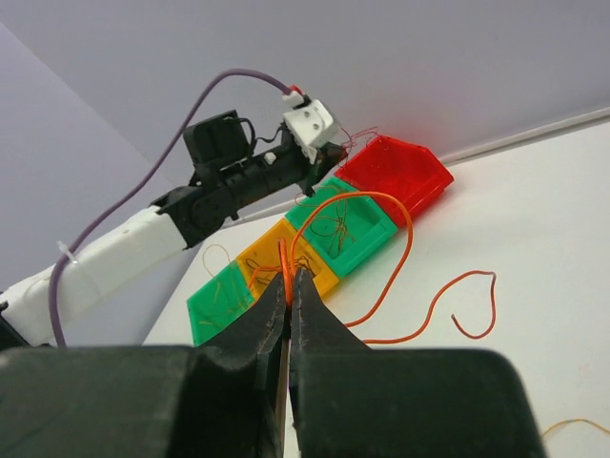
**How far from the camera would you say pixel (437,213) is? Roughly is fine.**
0.59m

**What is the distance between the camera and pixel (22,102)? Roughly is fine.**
0.76m

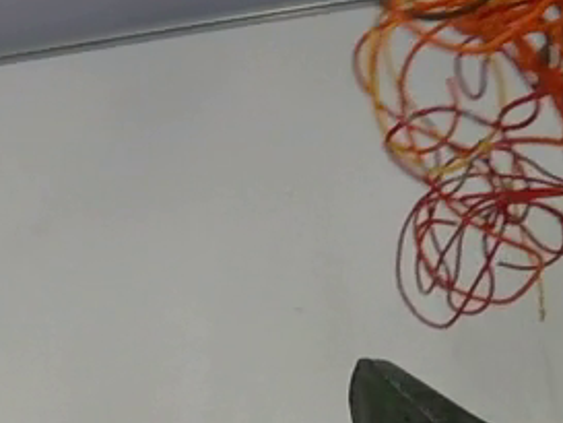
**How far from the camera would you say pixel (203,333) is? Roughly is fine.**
0.45m

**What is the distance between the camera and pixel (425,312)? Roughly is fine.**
0.43m

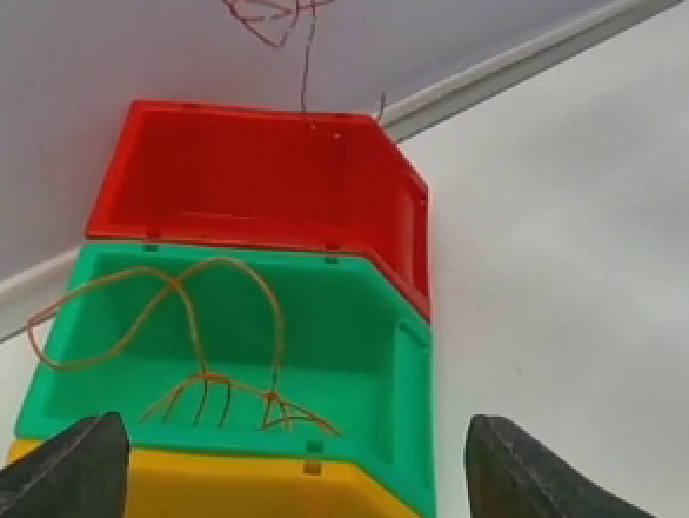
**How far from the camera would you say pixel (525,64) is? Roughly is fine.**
0.74m

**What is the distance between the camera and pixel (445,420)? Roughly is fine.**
0.48m

